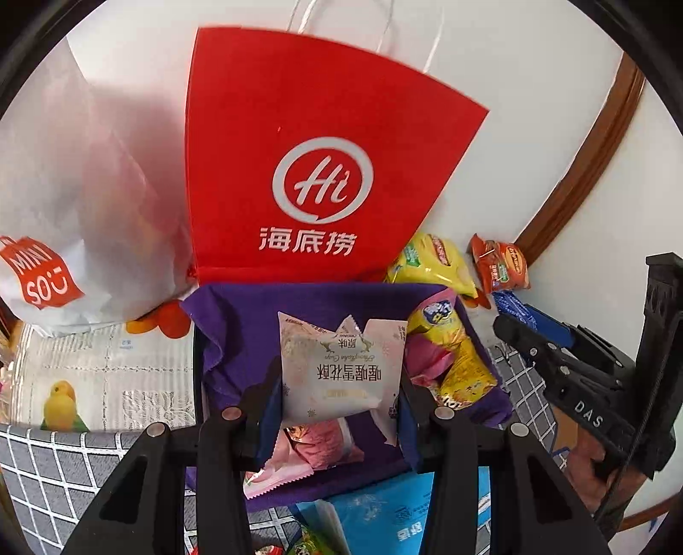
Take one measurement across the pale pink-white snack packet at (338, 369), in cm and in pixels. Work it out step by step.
True span ≈ 4.7 cm
Opposite edges: (282, 370), (401, 368)
Span in pixels = √((401 - 282)² + (370 - 368)²) = 119 px
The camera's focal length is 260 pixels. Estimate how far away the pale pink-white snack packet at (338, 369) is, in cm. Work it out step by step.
Depth = focal length · true span / span in pixels = 260 · 4.7 / 119 = 10.3 cm
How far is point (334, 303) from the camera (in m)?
0.305
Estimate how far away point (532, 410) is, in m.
0.302
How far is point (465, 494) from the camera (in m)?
0.042
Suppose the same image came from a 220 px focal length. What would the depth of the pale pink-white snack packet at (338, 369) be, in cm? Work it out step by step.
Depth = focal length · true span / span in pixels = 220 · 4.7 / 119 = 8.7 cm
